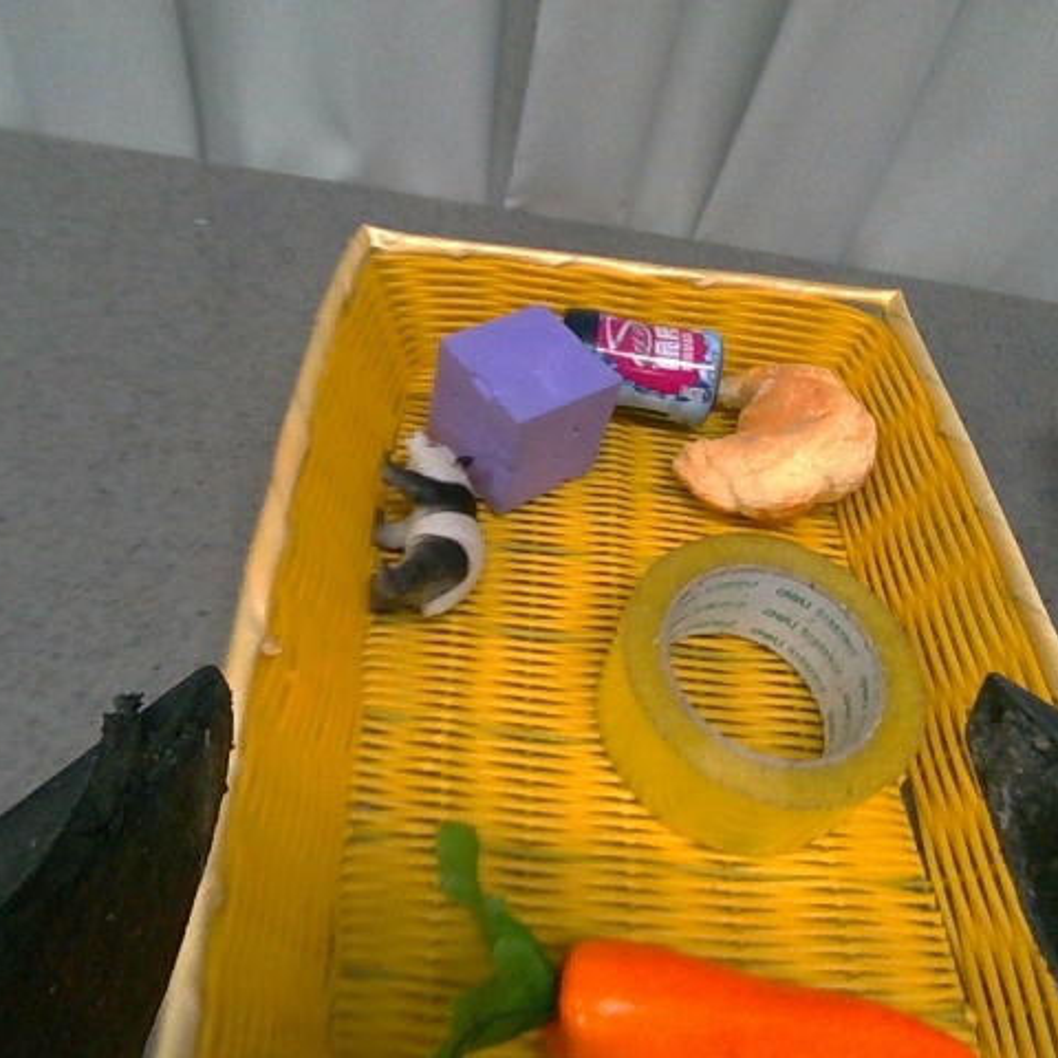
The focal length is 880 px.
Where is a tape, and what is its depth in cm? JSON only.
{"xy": [763, 589], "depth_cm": 34.4}
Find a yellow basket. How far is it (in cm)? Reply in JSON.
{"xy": [386, 728], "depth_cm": 32.8}
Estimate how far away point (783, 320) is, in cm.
45.2
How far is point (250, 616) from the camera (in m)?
0.278
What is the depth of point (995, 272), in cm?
57.9
